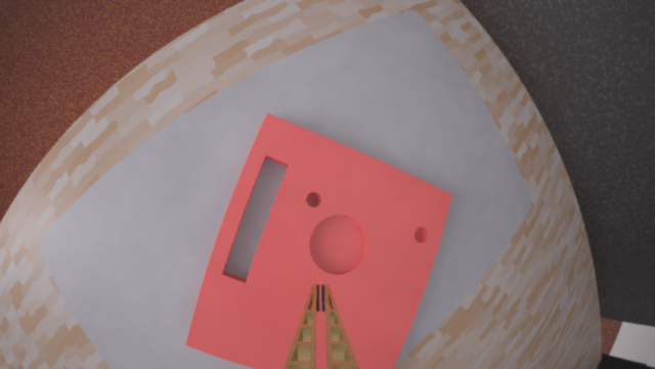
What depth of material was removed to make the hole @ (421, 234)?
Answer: Around 0.007 m.
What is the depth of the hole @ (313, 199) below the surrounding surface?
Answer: Around 0.010 m.
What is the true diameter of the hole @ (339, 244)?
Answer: Around 0.044 m.
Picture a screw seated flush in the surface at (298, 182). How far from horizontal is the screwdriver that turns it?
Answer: Around 90 deg.
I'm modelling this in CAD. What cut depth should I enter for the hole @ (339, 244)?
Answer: Around 0.006 m.
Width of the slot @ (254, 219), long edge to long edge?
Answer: Around 0.018 m.
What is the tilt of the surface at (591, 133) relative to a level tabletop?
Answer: Around 90 deg.
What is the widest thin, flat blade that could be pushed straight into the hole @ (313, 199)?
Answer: Around 0.011 m.
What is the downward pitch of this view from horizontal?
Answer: Around 75 deg.
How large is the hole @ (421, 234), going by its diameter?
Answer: Around 0.013 m.
